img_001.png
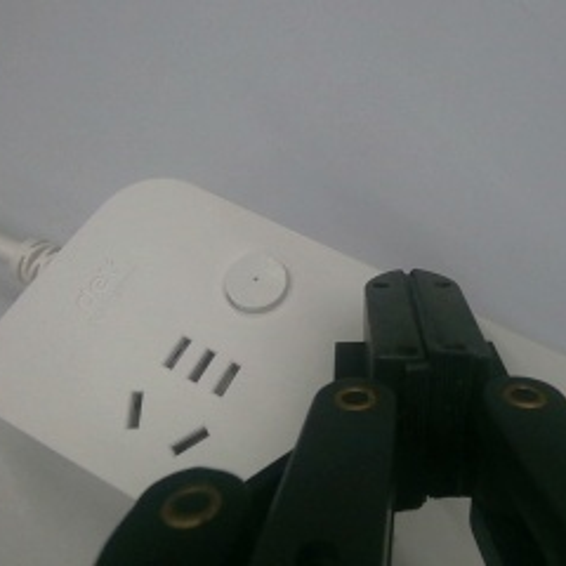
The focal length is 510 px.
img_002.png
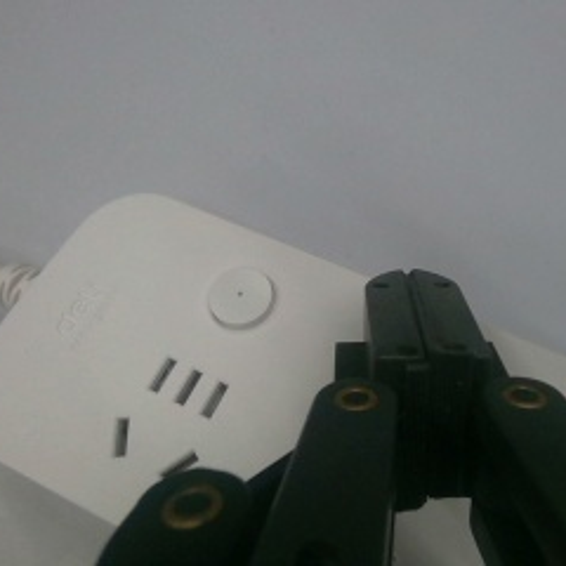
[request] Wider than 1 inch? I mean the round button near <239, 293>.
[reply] No.
